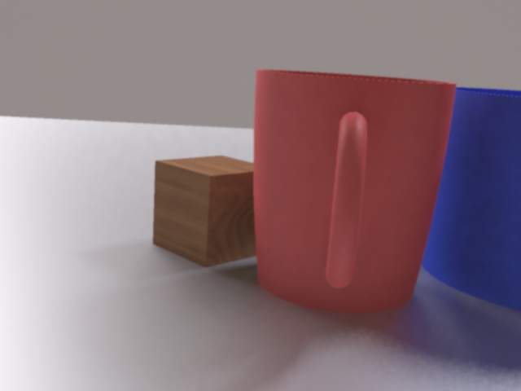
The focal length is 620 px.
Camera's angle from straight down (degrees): 78
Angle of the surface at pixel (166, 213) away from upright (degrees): 0
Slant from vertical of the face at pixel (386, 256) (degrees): 6
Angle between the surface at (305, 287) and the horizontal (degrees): 83
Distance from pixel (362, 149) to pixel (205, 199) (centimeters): 11.3
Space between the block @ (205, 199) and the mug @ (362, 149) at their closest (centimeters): 0.8
